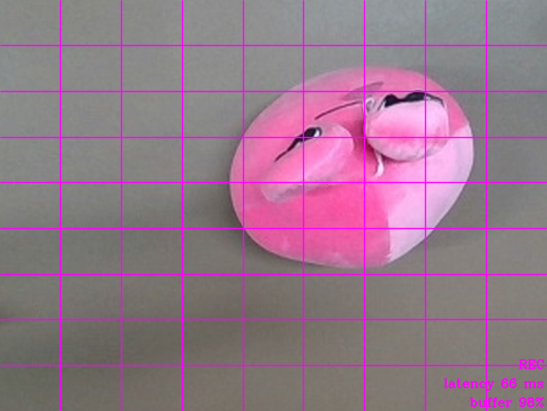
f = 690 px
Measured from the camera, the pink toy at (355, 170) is 44.1 centimetres away.
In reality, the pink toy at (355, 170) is 18.2 centimetres wide.
